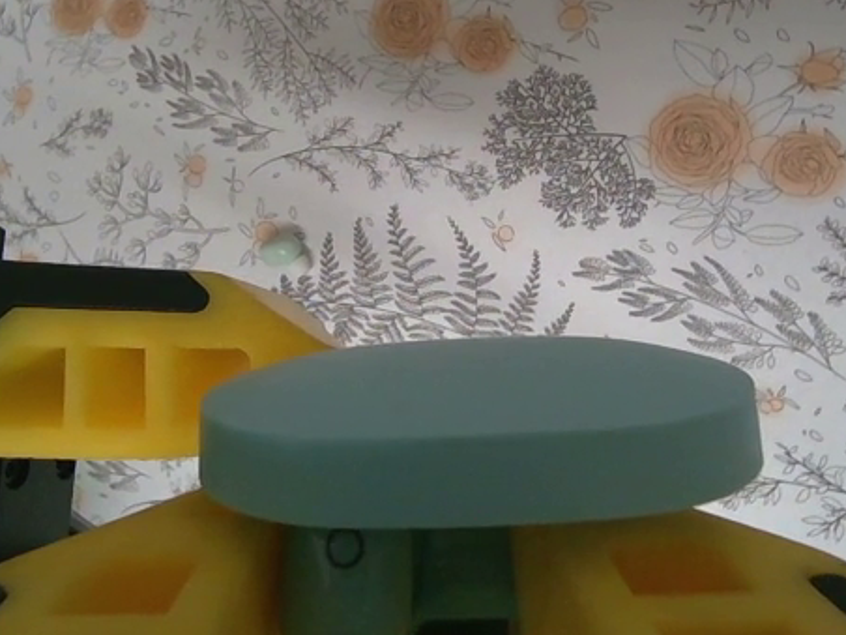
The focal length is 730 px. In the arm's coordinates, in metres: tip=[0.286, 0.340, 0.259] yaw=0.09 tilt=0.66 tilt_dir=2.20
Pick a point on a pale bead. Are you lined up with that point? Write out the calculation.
Pale bead: at (277, 246)
Going straight down, the gripper lands at: (402, 499)
Gap right in the picture ~ -0.159 m
Gap up in the picture ~ 0.056 m
Picture right, in the arm's axes = (cos(yaw), sin(yaw)) = (cos(0.09), sin(0.09)) = (0.996, 0.090)
Picture up, in the arm's axes = (-sin(yaw), cos(yaw)) = (-0.090, 0.996)
Move = gap right * picture right + gap up * picture up = -0.159 * (0.996, 0.090) + 0.056 * (-0.090, 0.996) = (-0.163, 0.041) m
Goal = tip + move = (0.286, 0.340) + (-0.163, 0.041) = (0.123, 0.381) m
Distance to move = sqrt((-0.163)**2 + 0.041**2) = 0.168 m
Lined up (within 0.02 m)? 0.168 >= 0.02, so no
